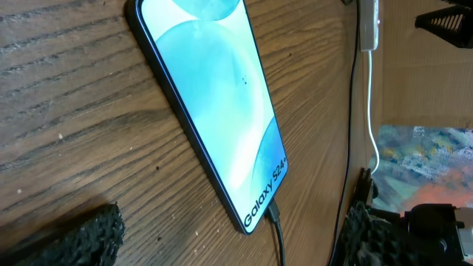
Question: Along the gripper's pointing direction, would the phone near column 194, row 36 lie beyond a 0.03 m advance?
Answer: Yes.

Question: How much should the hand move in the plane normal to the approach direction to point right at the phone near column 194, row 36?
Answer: 1.9 cm to the left and 6.4 cm up.

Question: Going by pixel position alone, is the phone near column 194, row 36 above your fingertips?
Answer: Yes.

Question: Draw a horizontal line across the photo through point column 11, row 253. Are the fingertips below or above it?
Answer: Above.

